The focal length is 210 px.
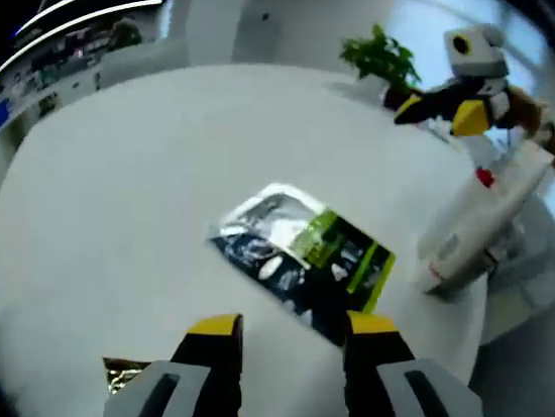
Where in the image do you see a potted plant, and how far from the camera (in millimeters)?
[377,56], 672 millimeters

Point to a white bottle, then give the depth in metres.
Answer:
(468, 232), 0.123 metres

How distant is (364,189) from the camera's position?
0.279 meters

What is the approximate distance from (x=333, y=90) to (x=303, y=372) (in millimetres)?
892

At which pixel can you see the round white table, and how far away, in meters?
(143,177), 0.219 meters

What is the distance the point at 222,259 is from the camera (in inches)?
6.61

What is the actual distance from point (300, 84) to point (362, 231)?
68.2 centimetres

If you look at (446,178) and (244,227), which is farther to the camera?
(446,178)

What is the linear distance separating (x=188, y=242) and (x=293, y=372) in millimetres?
133

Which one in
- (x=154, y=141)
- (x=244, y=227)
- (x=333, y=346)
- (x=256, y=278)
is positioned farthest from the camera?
(x=154, y=141)

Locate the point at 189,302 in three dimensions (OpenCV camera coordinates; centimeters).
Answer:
(-6.6, 6.8, 13.7)

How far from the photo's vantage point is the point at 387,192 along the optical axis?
0.947ft

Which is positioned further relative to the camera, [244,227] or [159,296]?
[244,227]

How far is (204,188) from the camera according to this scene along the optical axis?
22.2 cm

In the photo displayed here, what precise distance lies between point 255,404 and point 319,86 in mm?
926

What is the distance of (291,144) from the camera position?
324mm

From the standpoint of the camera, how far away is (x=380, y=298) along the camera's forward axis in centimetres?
16.4

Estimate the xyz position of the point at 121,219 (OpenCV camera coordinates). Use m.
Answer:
(-0.156, 0.008, 0.173)

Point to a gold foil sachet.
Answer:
[123, 374]

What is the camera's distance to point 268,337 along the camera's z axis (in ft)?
0.429

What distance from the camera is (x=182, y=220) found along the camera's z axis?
0.188 m
